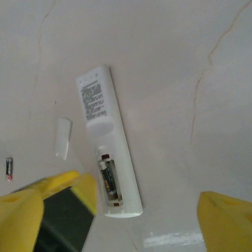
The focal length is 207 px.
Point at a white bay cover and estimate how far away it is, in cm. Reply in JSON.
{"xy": [62, 137], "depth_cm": 30.8}
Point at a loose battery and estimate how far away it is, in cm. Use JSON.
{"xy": [8, 169], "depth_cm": 38.8}
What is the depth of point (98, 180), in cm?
27.4
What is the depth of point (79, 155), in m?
0.290
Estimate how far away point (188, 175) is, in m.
0.210
